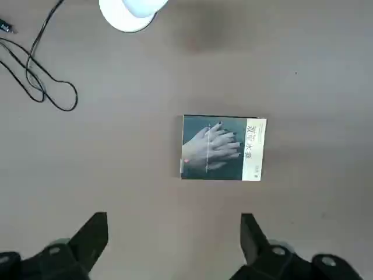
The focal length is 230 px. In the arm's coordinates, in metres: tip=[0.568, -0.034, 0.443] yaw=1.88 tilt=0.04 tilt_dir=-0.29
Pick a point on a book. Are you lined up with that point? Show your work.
Book: at (224, 147)
Spot straight below the gripper: (190, 137)
Offset right in the picture ≈ 0.086 m
Offset up in the picture ≈ -0.027 m
Picture right, in the arm's axes = (cos(yaw), sin(yaw)) = (cos(1.88), sin(1.88)) = (-0.304, 0.953)
Picture up, in the arm's axes = (-sin(yaw), cos(yaw)) = (-0.953, -0.304)
Move = offset right × picture right + offset up × picture up = 0.086 × (-0.304, 0.953) + (-0.027) × (-0.953, -0.304) = (0.000, 0.090) m
New position = tip + move = (0.568, -0.034) + (0.000, 0.090) = (0.568, 0.056) m
Length of the move = √(0.000² + 0.090²) = 0.090 m
Lined up (within 0.02 m)? 0.090 ≥ 0.02, so no
